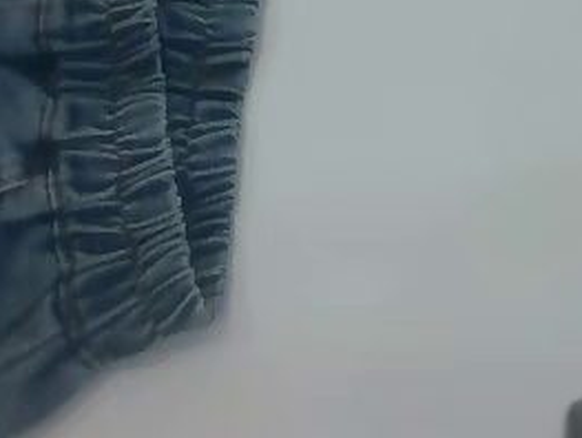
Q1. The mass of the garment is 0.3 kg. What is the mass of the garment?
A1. The mass of the garment is 0.3 kg.

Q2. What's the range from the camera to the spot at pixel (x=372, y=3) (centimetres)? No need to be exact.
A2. ~50 cm

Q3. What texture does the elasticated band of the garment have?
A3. Gathered, with ridged wrinkles

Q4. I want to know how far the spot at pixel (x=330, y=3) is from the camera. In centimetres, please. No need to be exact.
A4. ~50 cm

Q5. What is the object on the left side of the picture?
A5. It is a blue denim garment with an elasticated waistband.

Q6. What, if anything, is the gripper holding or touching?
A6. No gripper is seen holding or touching anything in this photo.

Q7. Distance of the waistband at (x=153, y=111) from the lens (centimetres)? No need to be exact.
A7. ~47 cm

